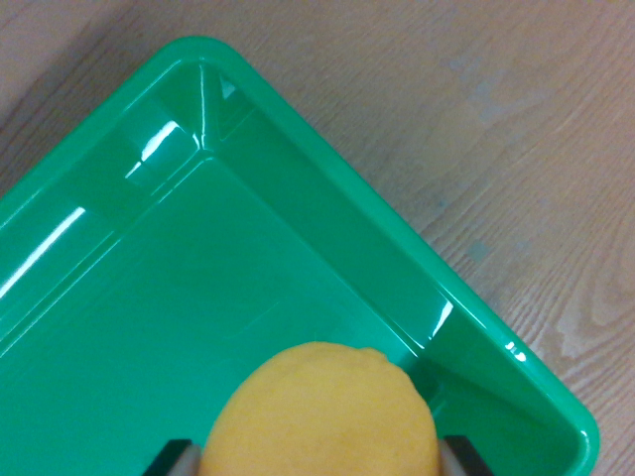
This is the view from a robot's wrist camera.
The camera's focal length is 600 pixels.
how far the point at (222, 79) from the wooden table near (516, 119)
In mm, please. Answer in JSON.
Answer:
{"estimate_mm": 238}
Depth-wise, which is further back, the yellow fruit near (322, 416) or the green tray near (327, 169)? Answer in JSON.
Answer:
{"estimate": "green tray"}
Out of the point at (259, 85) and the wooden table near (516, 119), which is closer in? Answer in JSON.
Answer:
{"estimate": "point at (259, 85)"}
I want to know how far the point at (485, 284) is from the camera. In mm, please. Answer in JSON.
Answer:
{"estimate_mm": 432}
